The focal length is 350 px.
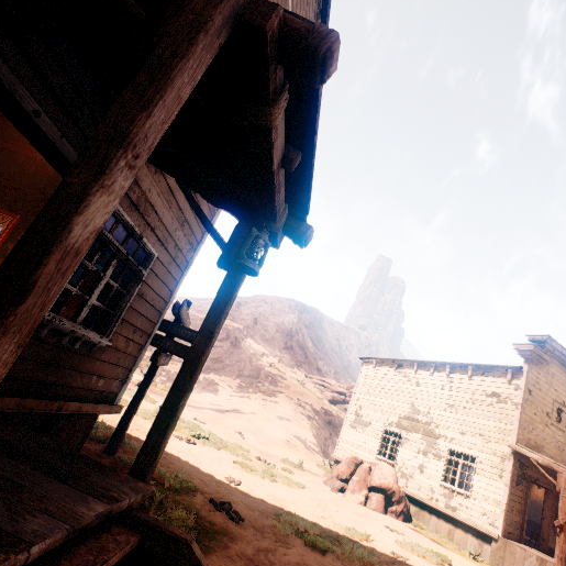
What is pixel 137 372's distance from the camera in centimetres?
3449

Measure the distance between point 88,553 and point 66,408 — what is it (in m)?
3.17

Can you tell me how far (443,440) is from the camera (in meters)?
15.3

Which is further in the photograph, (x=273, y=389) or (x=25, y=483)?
(x=273, y=389)

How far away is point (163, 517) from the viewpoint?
15.0ft

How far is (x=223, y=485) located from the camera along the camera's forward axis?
323 inches

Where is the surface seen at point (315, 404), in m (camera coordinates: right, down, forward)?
(3.54, 12.92, 36.61)

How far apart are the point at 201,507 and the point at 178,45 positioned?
652 centimetres

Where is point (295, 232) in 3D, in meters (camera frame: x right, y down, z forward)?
(0.13, -0.50, 3.53)

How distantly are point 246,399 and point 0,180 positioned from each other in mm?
28081

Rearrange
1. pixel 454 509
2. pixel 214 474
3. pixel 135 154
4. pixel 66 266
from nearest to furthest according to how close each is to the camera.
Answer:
pixel 66 266 < pixel 135 154 < pixel 214 474 < pixel 454 509

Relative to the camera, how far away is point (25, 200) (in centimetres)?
735

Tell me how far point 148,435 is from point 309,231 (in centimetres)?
238

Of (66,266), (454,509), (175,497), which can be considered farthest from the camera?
(454,509)

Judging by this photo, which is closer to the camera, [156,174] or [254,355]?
[156,174]

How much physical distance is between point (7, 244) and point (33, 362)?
14.2 feet

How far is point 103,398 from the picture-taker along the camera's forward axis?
18.2 ft

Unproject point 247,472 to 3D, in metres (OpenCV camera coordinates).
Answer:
(-1.10, 6.01, 11.03)

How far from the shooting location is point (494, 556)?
38.1 feet

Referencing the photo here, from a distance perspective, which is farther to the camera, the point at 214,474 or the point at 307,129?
the point at 214,474

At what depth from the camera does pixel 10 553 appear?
1.42 metres

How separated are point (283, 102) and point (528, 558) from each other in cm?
1544

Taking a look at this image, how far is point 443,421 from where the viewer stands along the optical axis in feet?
51.6
